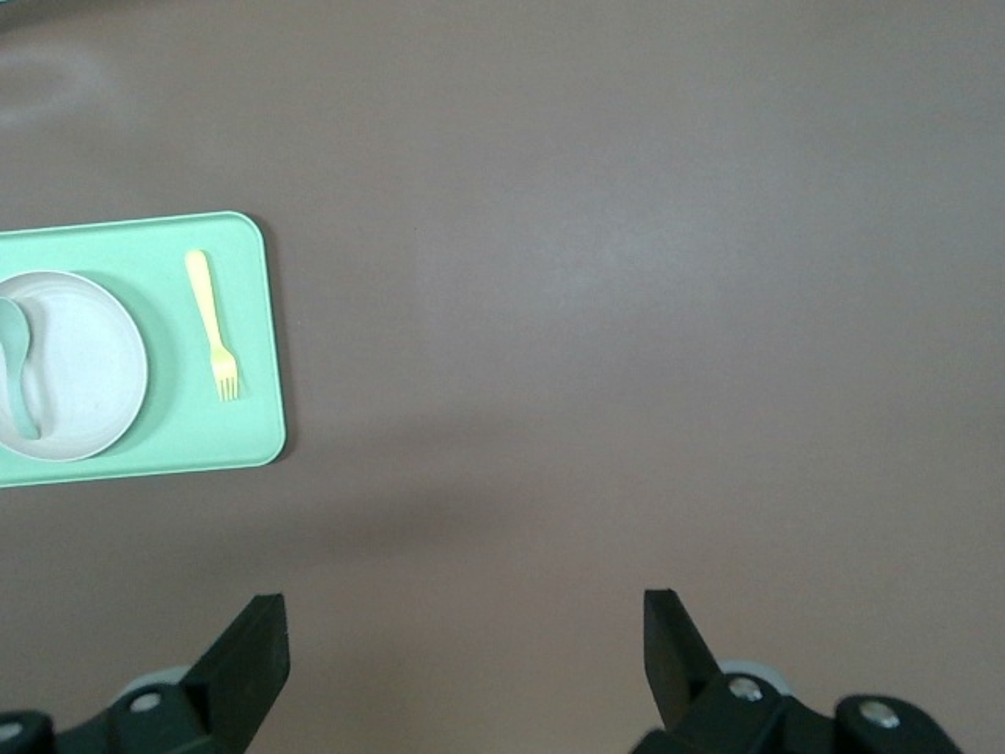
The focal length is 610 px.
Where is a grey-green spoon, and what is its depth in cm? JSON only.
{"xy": [16, 336], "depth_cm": 62.2}
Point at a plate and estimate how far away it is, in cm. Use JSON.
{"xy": [85, 369], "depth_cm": 63.7}
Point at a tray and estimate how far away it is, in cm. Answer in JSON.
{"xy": [182, 431], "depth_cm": 64.3}
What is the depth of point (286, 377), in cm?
63.9
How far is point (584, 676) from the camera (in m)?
0.658
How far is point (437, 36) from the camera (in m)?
0.607
